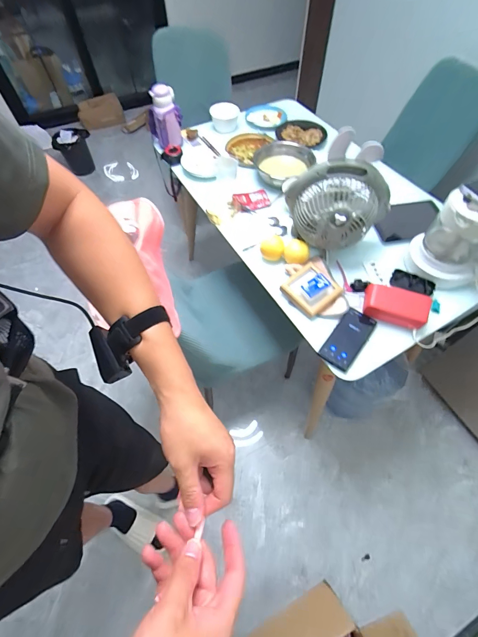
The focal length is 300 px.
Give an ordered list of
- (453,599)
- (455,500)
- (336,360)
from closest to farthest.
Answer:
(336,360) → (453,599) → (455,500)

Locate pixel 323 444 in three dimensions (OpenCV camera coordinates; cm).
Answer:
(37.4, 55.6, 134.1)

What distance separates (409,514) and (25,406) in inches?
54.35

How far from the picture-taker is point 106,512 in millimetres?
1014

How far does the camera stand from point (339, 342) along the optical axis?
748mm

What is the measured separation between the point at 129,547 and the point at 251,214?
1.293 metres

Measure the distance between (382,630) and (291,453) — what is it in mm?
602

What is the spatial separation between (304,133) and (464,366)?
122.6 cm

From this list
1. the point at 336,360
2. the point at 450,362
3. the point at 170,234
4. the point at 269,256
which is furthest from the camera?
the point at 170,234

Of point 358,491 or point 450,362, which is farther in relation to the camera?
point 450,362

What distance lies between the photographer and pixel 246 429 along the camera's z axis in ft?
4.535

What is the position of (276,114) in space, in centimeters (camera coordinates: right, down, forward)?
(15.9, -85.4, 127.5)

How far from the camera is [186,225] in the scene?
1942mm

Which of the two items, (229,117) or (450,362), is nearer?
(229,117)

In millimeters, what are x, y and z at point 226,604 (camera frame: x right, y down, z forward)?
(-11, 248, 263)

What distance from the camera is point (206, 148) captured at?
1.155 m

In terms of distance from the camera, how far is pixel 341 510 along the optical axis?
119.9 centimetres

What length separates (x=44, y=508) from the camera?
40.2cm

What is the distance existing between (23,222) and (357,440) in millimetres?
1429

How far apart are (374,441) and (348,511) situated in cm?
30.6

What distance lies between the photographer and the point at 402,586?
3.452 feet

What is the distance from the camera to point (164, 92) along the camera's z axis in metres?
1.026

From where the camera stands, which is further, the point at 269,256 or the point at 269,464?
the point at 269,464
